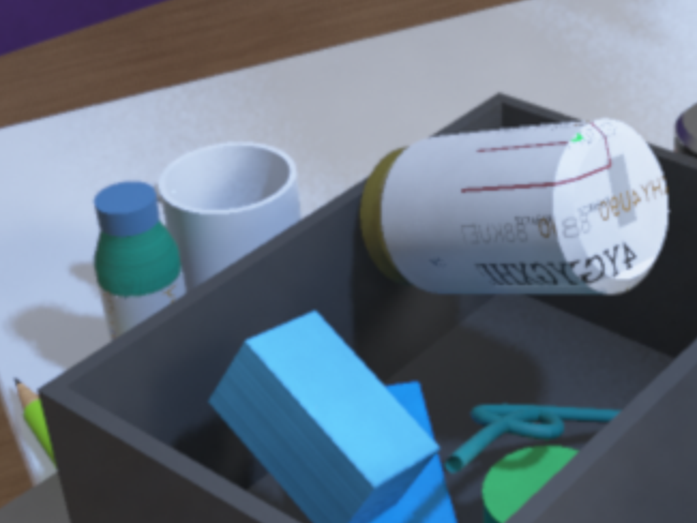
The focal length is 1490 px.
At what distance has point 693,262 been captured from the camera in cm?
72.5

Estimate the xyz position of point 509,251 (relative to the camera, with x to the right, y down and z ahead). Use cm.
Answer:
(6.8, -0.4, 62.8)

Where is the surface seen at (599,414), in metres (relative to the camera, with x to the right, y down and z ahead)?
(0.118, 0.072, 0.699)

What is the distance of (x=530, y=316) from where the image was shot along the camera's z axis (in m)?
0.805

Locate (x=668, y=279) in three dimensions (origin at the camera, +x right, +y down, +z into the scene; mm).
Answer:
(161, 9, 742)

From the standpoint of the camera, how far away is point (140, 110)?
1.042 meters

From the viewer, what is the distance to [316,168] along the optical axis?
0.959m

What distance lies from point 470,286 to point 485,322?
138 mm

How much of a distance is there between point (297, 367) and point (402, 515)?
80 millimetres

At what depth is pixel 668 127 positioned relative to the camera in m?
0.969

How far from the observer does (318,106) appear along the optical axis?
1028 millimetres

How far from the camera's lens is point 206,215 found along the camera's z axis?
75.5 cm

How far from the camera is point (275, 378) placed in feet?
1.948

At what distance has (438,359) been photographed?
2.561ft
